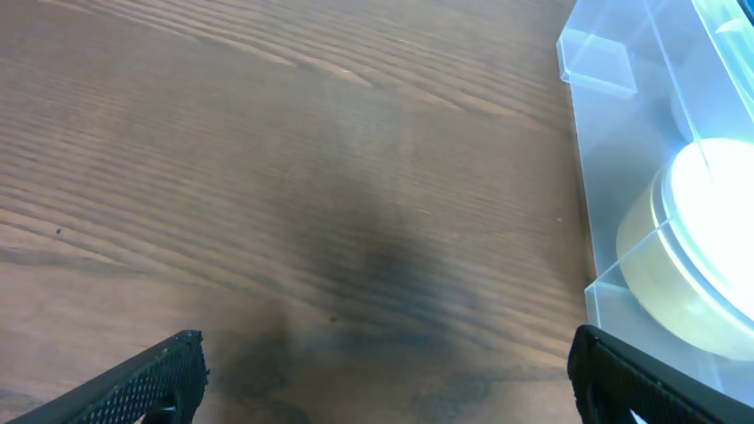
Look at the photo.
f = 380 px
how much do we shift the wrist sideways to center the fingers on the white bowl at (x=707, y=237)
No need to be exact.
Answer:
15 centimeters to the right or so.
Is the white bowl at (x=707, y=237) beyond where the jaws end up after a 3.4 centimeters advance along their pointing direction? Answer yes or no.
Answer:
yes
